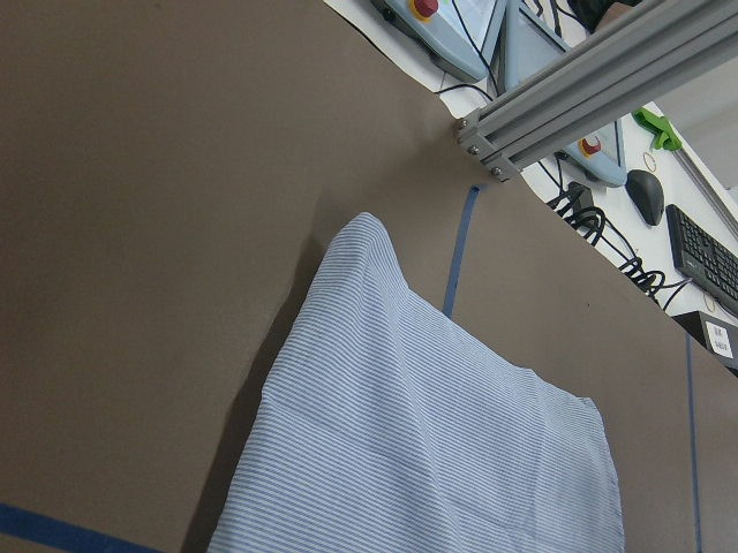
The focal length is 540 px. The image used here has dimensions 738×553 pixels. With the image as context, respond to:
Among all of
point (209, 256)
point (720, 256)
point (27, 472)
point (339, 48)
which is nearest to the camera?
point (27, 472)

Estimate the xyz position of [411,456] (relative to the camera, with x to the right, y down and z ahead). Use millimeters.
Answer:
(25, 107, 322)

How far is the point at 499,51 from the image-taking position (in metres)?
0.78

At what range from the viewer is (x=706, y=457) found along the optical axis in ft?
2.03

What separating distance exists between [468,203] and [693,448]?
1.326 ft

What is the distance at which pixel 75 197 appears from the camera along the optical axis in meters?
0.27

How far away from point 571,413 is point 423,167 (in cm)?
24.7

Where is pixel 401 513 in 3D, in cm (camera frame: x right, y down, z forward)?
(1.9, 13.9, 31.9)

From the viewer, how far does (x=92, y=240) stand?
0.882 feet

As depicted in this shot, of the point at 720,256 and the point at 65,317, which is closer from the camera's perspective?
the point at 65,317

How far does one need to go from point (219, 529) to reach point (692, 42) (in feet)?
1.36

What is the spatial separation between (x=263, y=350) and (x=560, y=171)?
0.62 metres

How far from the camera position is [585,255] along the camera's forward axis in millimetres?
578

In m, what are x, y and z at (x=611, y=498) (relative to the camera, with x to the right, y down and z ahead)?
(0.209, 0.189, 0.461)

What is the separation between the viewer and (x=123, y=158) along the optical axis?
292mm

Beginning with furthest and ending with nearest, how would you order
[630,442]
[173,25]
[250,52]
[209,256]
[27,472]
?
[630,442] > [250,52] > [173,25] > [209,256] > [27,472]

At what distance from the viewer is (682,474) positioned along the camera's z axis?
1.882 feet

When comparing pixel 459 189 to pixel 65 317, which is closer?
pixel 65 317

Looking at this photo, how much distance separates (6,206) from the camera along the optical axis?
24.9cm

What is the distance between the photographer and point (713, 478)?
61.5 cm

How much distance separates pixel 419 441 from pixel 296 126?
0.23 meters

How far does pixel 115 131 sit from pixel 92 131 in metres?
0.01

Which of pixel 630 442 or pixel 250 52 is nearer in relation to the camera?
pixel 250 52
